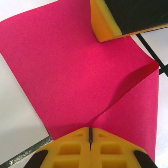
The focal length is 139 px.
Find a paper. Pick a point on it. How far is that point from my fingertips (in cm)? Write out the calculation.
Where the fingertips would meet: pixel (90, 135), depth ≈ 9.4 cm
Paper: pixel (69, 70), depth ≈ 10.8 cm
Ahead = object depth - fingertip depth = 10.8 - 9.4 = 1.4 cm
Right of the fingertips ≈ -1.7 cm
Down from the fingertips ≈ -4.6 cm
Total distance = √(ahead² + right² + down²) = √(1.4² + (-1.7)² + (-4.6)²) = 5.1 cm
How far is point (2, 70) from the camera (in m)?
0.108
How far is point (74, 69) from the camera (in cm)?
10.9
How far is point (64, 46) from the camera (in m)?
0.113
